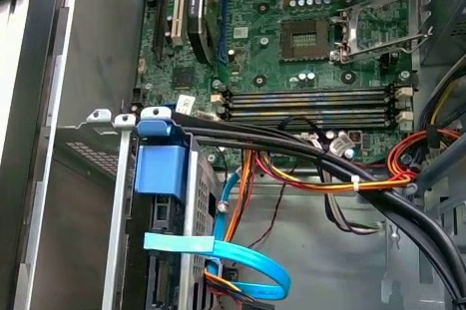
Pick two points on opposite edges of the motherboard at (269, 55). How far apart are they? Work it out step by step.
True size ≈ 24.5 cm
Edge pixels: (141, 46), (411, 66)
Size in the image = √((411 − 141)² + (66 − 46)²) = 271 px
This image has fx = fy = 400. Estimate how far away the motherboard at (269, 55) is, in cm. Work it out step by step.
Depth = focal length × true size ÷ size in the image = 400 × 24.5 ÷ 271 = 36.2 cm
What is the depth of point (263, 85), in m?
0.353
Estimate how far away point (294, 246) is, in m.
0.337
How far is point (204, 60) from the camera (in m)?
0.344
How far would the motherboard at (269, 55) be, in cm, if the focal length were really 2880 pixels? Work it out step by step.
Depth = focal length × true size ÷ size in the image = 2880 × 24.5 ÷ 271 = 260.4 cm
